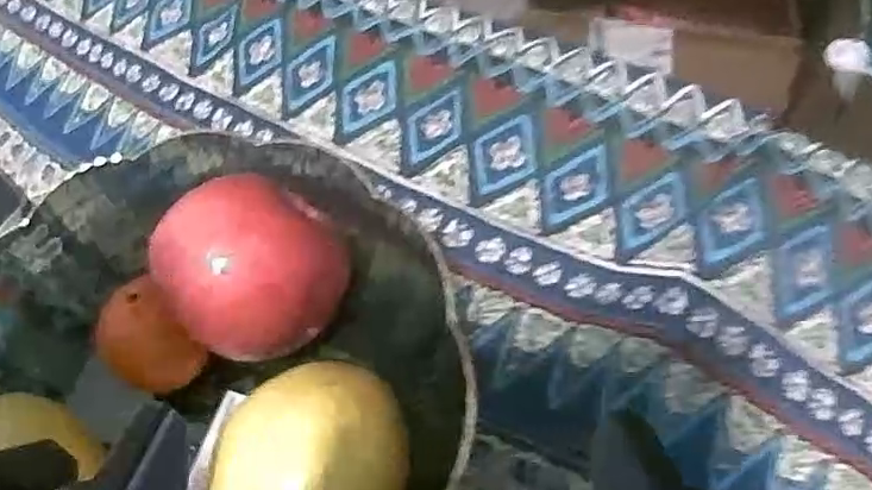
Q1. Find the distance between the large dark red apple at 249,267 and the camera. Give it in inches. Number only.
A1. 9.9

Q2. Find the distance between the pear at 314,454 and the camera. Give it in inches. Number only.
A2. 8.3

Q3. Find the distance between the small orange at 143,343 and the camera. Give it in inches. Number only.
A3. 10.9

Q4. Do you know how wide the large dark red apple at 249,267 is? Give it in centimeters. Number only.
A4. 7.2

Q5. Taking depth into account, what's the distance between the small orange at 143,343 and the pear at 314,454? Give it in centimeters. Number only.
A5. 10.2

